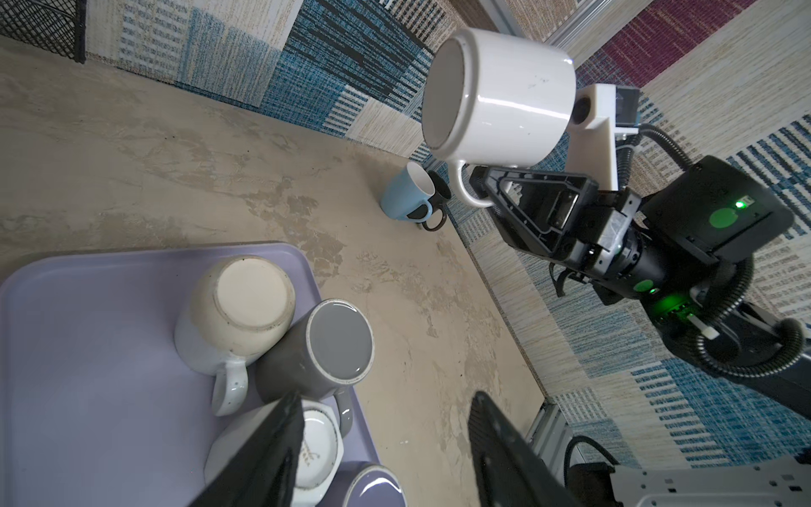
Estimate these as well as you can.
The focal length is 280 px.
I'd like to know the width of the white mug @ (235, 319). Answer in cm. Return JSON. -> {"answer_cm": 7.6}
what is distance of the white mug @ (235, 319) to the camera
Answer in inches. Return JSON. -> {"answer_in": 9.1}
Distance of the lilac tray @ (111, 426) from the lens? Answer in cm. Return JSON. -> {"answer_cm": 22.2}
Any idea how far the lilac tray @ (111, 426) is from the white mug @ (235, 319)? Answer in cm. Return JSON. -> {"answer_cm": 12.1}
